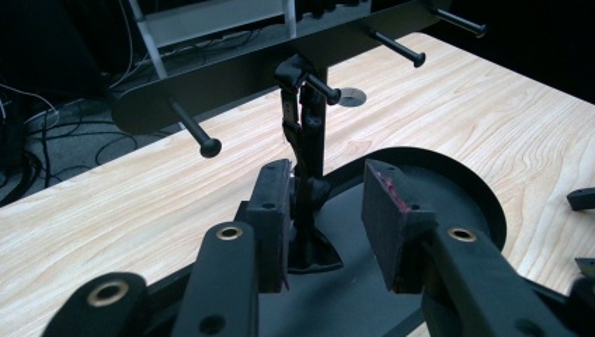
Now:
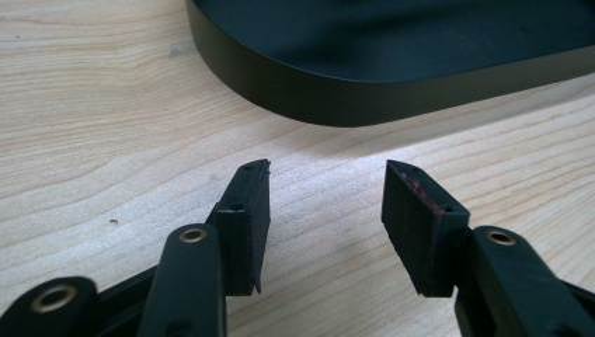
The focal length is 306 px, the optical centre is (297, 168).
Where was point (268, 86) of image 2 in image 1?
out of view
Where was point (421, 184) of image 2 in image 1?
on the gripper
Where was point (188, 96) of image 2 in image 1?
out of view
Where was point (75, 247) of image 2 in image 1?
out of view
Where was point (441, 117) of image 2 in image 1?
out of view
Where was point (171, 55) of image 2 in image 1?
out of view
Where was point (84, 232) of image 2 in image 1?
out of view
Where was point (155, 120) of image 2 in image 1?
out of view
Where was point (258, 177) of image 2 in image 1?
on the gripper
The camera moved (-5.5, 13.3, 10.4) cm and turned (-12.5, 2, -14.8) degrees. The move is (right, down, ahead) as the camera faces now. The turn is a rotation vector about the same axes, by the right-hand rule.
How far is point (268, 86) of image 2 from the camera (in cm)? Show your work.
Same point in image 1: out of view, so can't triangulate
Depth by eye ~ 12.9 cm
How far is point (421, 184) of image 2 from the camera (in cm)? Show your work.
Same point in image 1: it moves with the camera, so can't triangulate
Depth by eye ~ 8.3 cm
